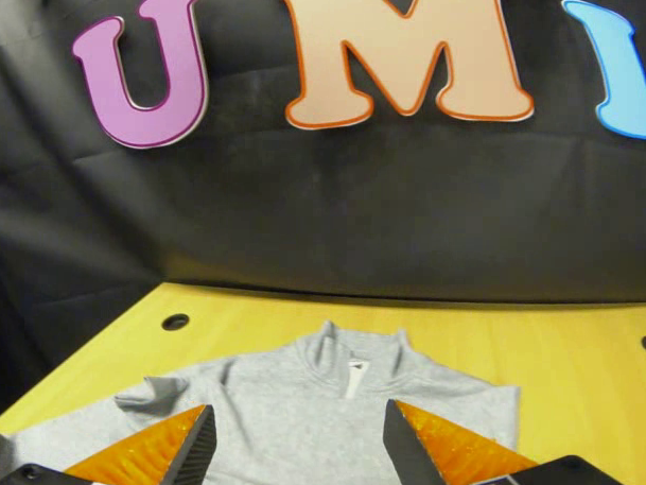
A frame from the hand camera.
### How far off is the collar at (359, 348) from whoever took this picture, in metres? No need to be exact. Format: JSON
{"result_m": 0.45}

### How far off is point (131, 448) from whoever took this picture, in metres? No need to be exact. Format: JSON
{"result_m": 0.09}

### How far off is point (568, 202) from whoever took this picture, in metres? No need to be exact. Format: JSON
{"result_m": 0.42}

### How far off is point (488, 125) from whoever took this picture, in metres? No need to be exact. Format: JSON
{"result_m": 0.41}

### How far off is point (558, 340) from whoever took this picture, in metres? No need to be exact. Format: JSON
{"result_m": 0.41}

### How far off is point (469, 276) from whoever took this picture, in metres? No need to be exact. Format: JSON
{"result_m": 0.50}

